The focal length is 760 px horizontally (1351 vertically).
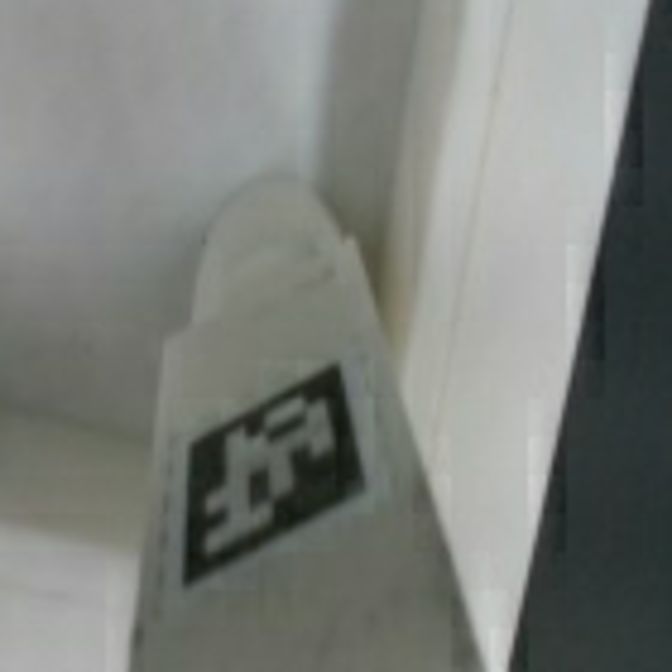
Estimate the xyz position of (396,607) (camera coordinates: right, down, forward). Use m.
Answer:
(0.005, 0.013, 0.067)

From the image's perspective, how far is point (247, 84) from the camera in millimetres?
141

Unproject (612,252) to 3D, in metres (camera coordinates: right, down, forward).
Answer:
(0.056, -0.009, 0.160)

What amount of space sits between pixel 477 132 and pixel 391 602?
64 millimetres

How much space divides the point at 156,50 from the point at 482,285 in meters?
0.06

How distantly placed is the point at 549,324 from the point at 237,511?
0.216 ft

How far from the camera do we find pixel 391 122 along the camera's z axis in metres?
0.15

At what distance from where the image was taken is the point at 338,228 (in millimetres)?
148

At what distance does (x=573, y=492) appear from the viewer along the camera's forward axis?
170 mm

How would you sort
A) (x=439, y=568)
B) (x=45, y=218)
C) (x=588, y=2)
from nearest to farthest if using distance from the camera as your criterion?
1. (x=439, y=568)
2. (x=588, y=2)
3. (x=45, y=218)

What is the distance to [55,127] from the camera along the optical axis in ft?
0.45

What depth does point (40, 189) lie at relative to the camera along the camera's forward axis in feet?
0.46

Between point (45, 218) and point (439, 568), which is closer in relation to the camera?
point (439, 568)

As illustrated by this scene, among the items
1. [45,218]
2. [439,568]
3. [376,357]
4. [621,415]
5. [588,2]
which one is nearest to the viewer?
[439,568]

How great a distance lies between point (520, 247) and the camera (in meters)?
0.13

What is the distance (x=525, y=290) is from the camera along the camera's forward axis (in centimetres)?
12.7

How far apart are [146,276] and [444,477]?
61 millimetres

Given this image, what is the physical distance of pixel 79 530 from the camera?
5.13 inches

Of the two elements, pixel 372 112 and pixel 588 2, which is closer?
pixel 588 2

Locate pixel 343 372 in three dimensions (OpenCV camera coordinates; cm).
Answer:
(0.1, 0.3, 9.6)

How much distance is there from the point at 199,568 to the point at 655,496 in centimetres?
12.7

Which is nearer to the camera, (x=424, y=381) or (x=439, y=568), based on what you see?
(x=439, y=568)

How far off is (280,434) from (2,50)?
0.257 feet
